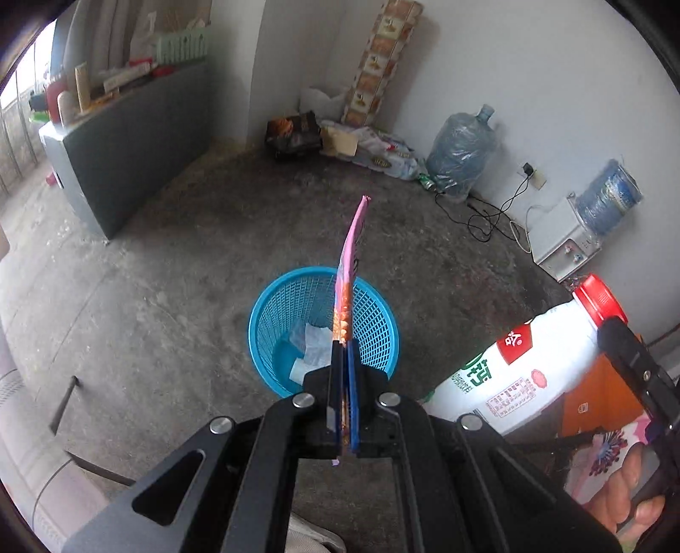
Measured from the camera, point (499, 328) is 80.8 centimetres away.
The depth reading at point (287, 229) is 77.3 centimetres.
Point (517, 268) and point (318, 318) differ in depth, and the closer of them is point (318, 318).
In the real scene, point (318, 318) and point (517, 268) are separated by 98.6 centimetres, point to point.
